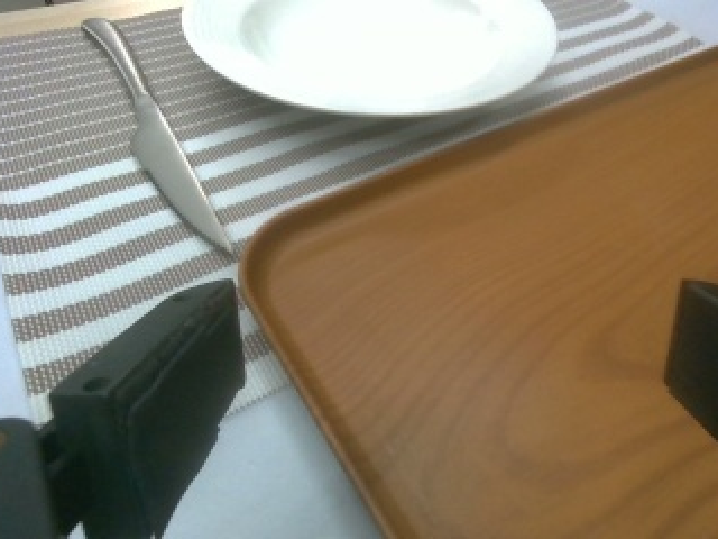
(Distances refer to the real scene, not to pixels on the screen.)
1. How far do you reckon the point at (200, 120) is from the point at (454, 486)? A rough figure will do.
About 22 centimeters apart.
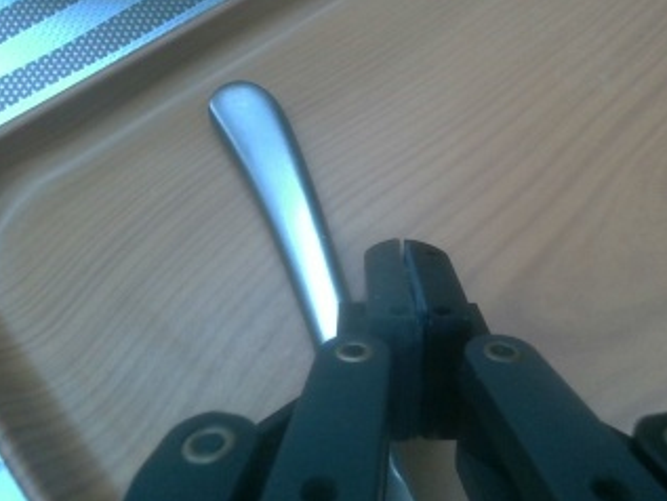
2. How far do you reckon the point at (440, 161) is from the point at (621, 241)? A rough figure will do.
About 5 centimeters apart.
